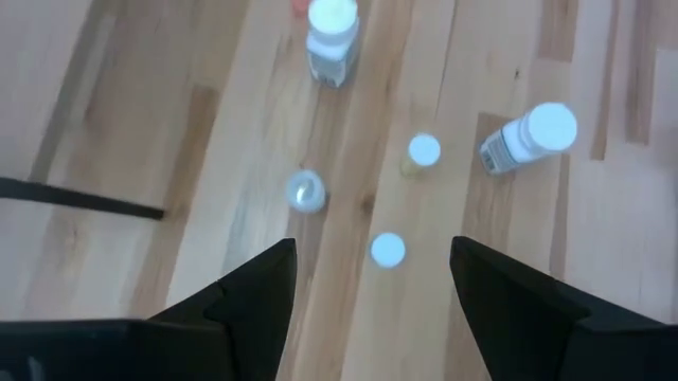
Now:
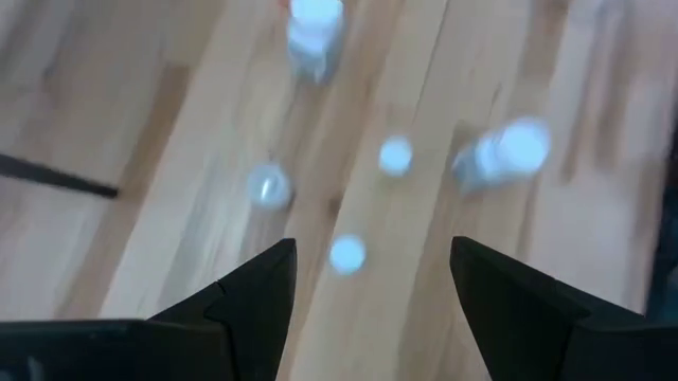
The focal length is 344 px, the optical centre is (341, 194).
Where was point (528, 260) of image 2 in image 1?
[567, 240]
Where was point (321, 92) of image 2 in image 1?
[343, 96]
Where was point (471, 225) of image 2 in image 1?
[506, 211]
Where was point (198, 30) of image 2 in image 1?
[221, 51]
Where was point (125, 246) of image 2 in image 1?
[175, 262]
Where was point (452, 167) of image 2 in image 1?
[480, 156]
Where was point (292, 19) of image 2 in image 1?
[311, 28]
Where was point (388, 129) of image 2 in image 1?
[412, 125]
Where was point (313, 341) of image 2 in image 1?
[361, 337]
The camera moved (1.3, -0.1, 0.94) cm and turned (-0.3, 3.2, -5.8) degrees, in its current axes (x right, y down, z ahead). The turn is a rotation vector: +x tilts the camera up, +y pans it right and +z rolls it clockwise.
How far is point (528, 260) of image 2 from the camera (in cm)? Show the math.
In image 1: (567, 240)
Lens distortion: small
With the camera's turn undone = (567, 240) rotated by (0.3, -3.2, 5.8) degrees = (535, 258)
Parallax in x = 535 - 528 = 7 px, too small to triangulate
Depth ~ 33.8 cm
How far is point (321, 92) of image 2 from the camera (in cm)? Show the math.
In image 1: (343, 96)
Lens distortion: small
With the camera's turn undone = (343, 96) rotated by (0.3, -3.2, 5.8) degrees = (334, 94)
Parallax in x = 334 - 321 = 13 px
Pixels from centre = 334 - 341 = -7 px
Depth = (focal length * move right - pixels from centre * move ahead) / parallax = (344 * 1.3 - (-7) * 0.94) / 13 = (447.2 - (-6.58)) / 13 = 453.78 / 13 = 34.9 cm
